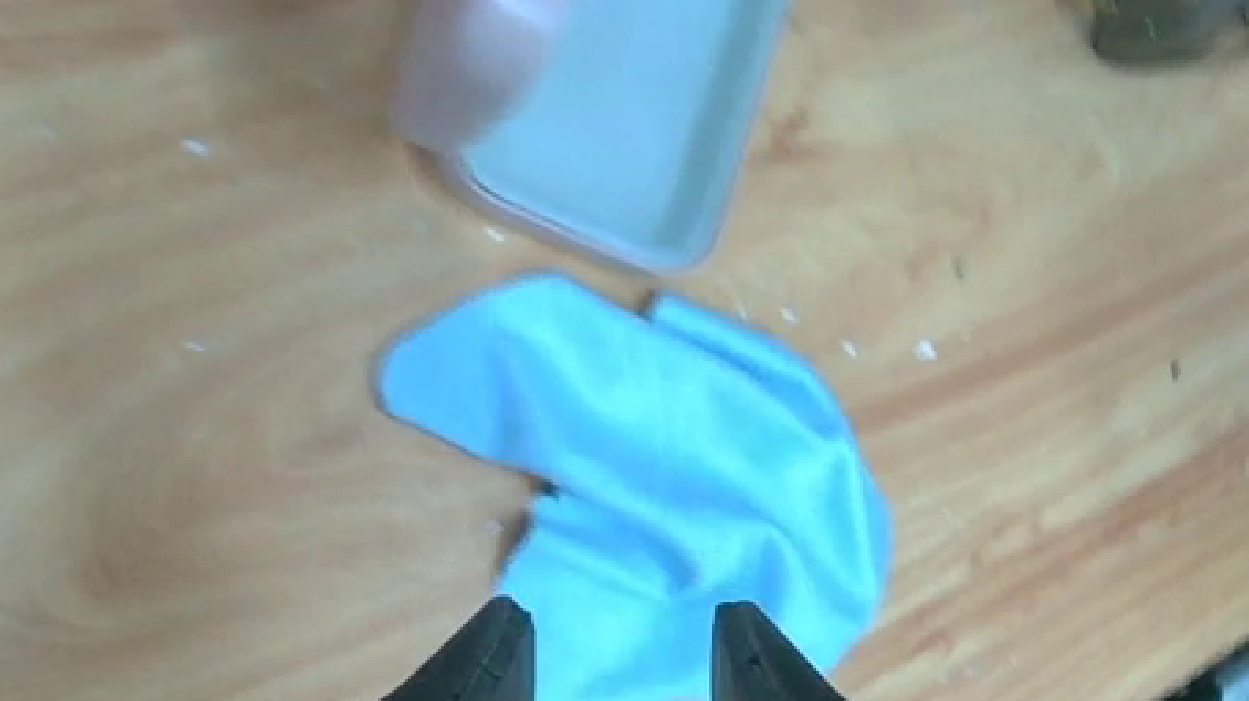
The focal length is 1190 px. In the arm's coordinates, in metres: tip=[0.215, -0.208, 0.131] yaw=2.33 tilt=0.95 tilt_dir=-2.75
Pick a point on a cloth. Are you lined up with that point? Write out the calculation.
Cloth: at (675, 475)
Spot straight below the gripper: (370, 546)
Offset right in the picture ≈ 0.075 m
Offset up in the picture ≈ 0.017 m
Picture right, in the arm's axes = (cos(yaw), sin(yaw)) = (cos(2.33), sin(2.33)) = (-0.688, 0.725)
Picture up, in the arm's axes = (-sin(yaw), cos(yaw)) = (-0.725, -0.688)
Move = offset right · picture right + offset up · picture up = 0.075 · (-0.688, 0.725) + 0.017 · (-0.725, -0.688) = (-0.064, 0.043) m
New position = tip + move = (0.215, -0.208) + (-0.064, 0.043) = (0.151, -0.165) m
Distance to move = √((-0.064)² + 0.043²) = 0.077 m
Lined up (within 0.02 m)? 0.077 ≥ 0.02, so no
